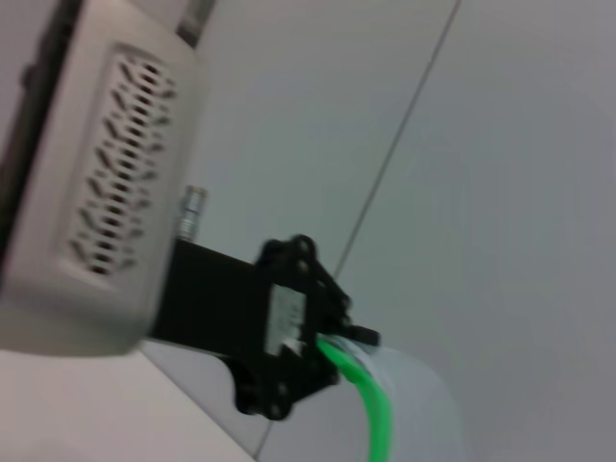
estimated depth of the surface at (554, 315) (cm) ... 42.8
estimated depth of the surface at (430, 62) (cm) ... 54.8
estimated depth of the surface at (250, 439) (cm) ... 57.9
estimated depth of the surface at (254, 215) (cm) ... 65.3
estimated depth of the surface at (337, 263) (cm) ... 56.5
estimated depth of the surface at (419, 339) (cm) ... 49.3
